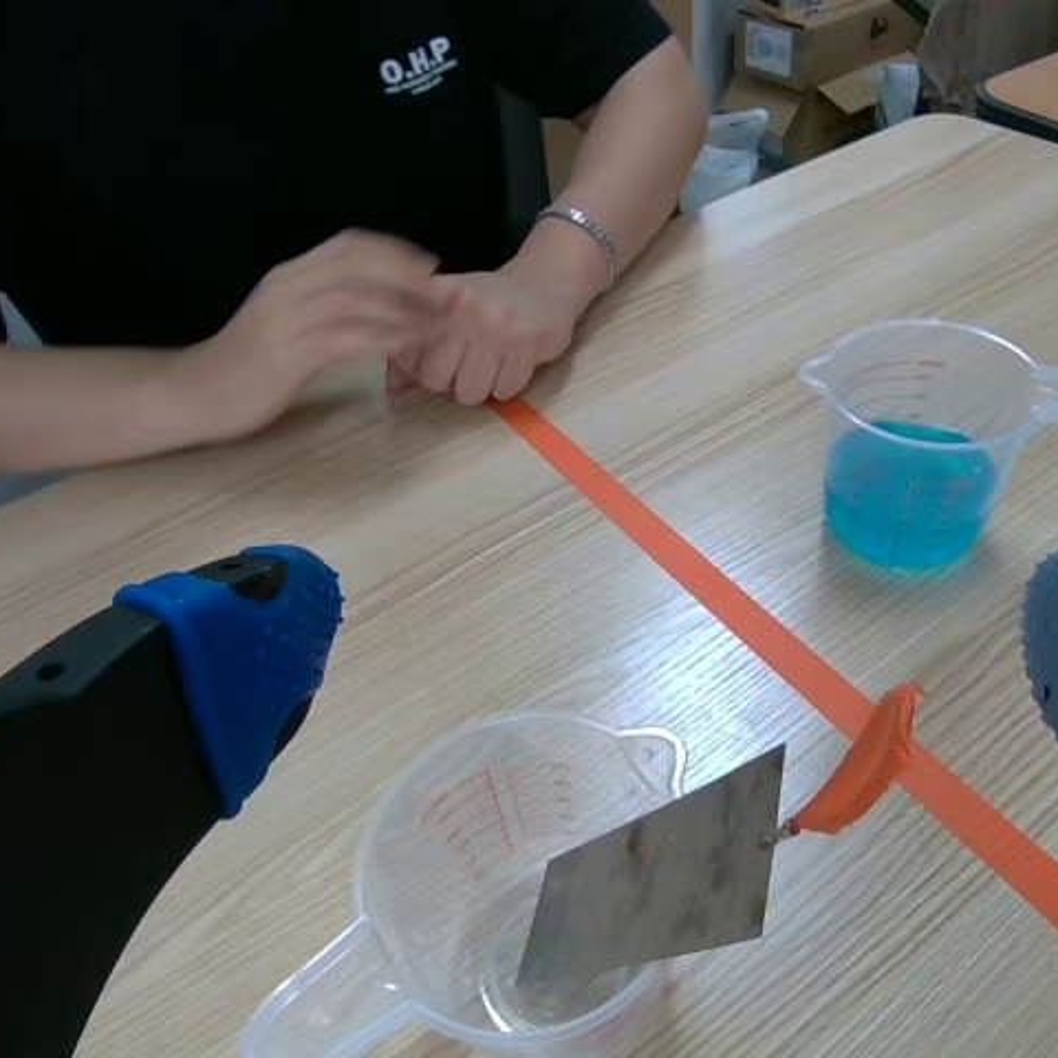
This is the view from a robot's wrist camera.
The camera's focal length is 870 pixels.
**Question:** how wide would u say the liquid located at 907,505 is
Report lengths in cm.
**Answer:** 6.8

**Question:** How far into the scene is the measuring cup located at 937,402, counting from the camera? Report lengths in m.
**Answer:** 0.419

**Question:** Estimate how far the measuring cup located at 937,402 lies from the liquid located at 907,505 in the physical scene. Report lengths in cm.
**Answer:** 8.0

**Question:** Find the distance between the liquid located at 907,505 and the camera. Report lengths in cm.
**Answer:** 36.8

